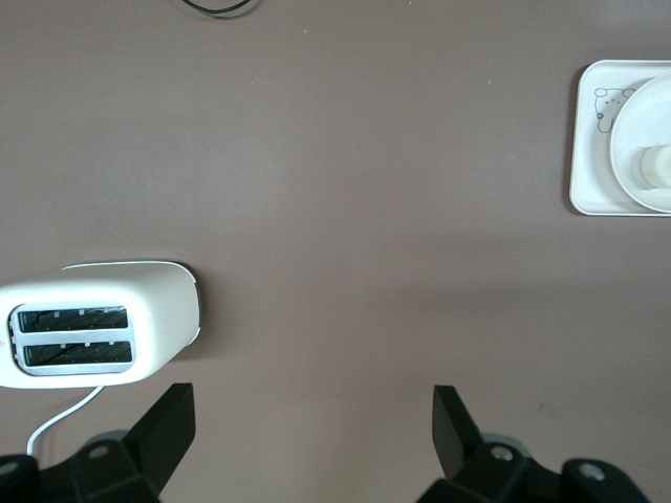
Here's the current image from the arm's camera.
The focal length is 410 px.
> Pixel (x=2, y=233) further away than the toaster near (x=95, y=325)? Format: JSON
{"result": true}
> Distance of pixel (x=426, y=387) from the lens? In inches, please. Format: JSON
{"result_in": 25.2}
> Measure the straight-line distance from pixel (x=395, y=259) to the toaster near (x=95, y=325). In inches, please. Format: JSON
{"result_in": 16.4}
